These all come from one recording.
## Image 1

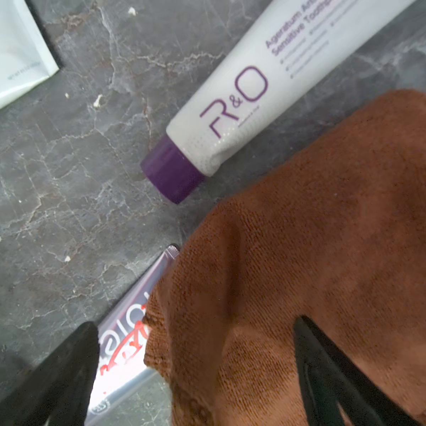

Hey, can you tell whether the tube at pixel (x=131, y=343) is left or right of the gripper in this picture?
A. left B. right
A
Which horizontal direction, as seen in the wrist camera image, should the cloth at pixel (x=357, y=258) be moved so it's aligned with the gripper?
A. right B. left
B
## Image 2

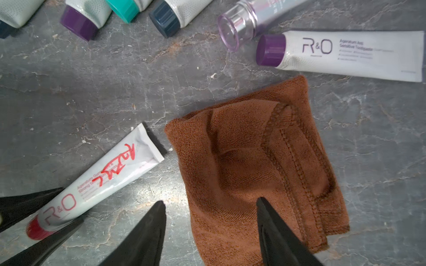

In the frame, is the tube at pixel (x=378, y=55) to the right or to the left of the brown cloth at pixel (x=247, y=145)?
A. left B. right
B
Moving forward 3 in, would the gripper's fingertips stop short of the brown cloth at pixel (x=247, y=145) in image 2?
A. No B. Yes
A
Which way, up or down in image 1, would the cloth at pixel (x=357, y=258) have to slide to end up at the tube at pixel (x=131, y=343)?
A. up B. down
B
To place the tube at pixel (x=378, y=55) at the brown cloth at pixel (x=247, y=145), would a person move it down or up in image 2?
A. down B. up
A
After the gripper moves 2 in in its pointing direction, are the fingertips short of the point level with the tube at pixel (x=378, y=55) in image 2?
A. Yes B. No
A
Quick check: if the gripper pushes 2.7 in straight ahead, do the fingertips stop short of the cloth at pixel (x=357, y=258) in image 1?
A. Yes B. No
B
